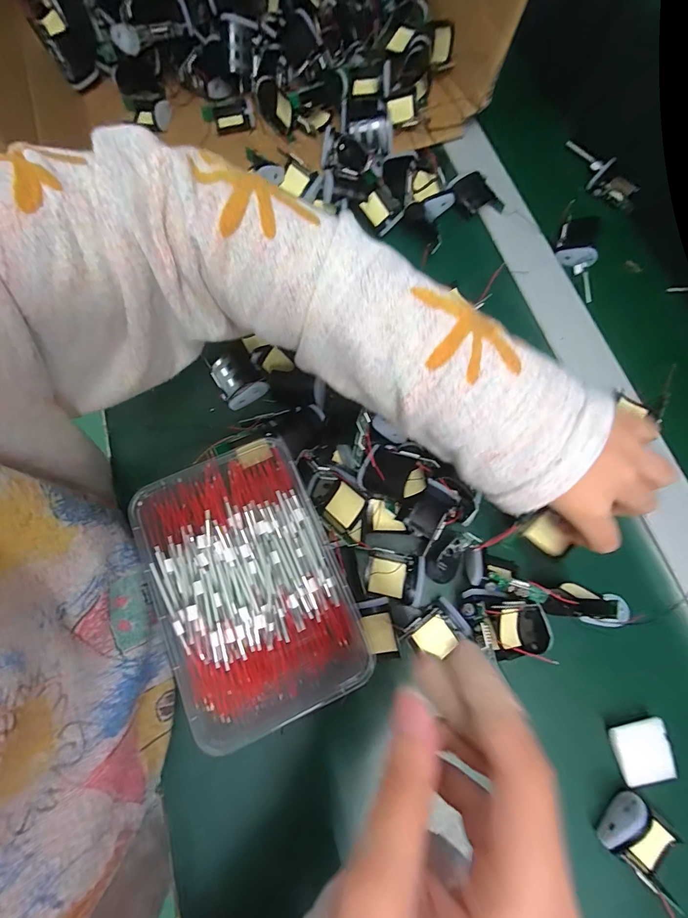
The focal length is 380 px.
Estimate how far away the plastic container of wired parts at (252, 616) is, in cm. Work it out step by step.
Opposite edges: (197, 463), (287, 724)
Physical size ≈ 19.1 cm
Size in the image = √((287 - 197)² + (724 - 463)²) = 276 px
Depth = focal length · physical size / size in the image = 380 · 19.1 / 276 = 26.3 cm
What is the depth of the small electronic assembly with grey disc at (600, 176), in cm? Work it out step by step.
Opposite edges: (567, 149), (635, 184)
Physical size ≈ 8.2 cm
Size in the image = √((635 - 567)² + (184 - 149)²) = 76 px
Depth = focal length · physical size / size in the image = 380 · 8.2 / 76 = 41.0 cm
